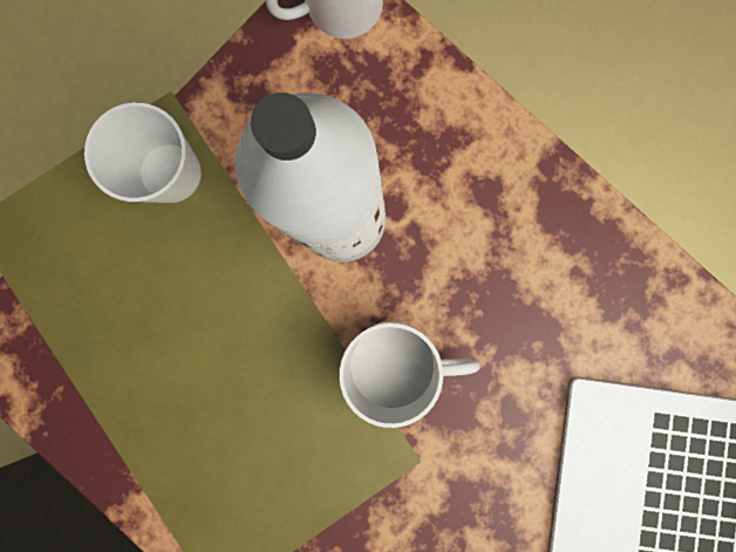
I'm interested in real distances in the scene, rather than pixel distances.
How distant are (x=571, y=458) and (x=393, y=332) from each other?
21.3 cm

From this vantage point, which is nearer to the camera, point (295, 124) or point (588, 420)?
point (295, 124)

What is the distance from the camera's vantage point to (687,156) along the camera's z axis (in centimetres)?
147.5

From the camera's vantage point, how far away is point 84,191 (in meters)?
0.62

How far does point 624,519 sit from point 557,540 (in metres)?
0.07

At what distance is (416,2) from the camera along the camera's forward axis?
153.4cm

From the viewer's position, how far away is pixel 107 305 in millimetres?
611

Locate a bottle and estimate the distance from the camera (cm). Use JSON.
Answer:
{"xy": [313, 174], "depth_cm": 32.7}

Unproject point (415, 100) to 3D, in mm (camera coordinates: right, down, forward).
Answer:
(49, -180, 606)

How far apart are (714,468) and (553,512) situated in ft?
0.53

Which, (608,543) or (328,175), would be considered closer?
(328,175)

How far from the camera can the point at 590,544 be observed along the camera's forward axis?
561mm

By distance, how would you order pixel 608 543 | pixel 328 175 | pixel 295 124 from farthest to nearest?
1. pixel 608 543
2. pixel 328 175
3. pixel 295 124

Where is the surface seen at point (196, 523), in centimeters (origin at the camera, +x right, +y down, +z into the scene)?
(-16.7, 24.2, 59.5)

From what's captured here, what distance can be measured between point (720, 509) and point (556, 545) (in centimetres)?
16.5

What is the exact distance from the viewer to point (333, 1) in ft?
1.77

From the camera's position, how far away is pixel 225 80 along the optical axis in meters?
0.62

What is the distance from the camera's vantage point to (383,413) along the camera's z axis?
55.2 centimetres

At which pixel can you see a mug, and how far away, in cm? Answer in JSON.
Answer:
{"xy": [395, 374], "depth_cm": 58.8}

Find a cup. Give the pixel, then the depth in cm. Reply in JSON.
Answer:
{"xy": [141, 156], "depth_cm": 60.6}
